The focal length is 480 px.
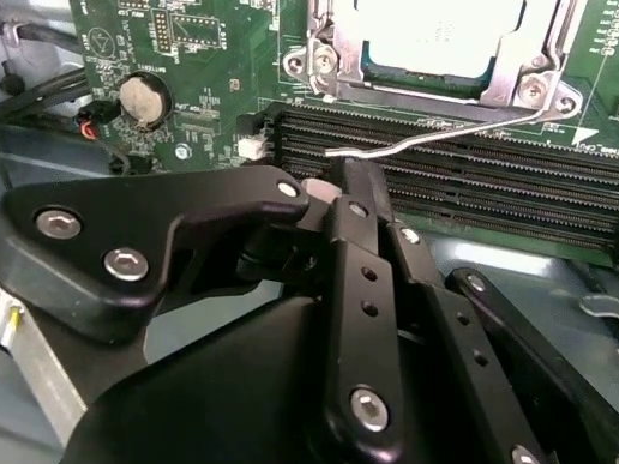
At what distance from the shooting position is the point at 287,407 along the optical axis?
0.226 feet

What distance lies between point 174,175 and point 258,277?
3.2 centimetres

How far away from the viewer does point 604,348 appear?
161 millimetres

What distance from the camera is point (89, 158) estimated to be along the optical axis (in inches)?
9.44

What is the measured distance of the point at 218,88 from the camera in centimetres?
19.0

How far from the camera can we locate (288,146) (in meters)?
0.19

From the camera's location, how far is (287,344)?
8.0 cm

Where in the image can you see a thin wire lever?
(454, 133)

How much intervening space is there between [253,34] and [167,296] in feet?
0.38

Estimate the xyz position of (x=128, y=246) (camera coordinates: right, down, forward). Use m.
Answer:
(-0.029, 0.002, 0.077)

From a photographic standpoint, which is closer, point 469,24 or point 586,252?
point 469,24

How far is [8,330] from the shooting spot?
7.6 centimetres

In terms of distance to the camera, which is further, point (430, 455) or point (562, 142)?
point (562, 142)

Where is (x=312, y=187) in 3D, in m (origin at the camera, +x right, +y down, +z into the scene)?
(0.001, -0.012, 0.130)

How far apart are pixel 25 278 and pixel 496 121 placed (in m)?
0.15

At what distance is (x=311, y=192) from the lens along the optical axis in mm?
127

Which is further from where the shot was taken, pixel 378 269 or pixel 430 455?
pixel 378 269

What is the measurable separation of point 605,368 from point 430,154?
0.306 feet
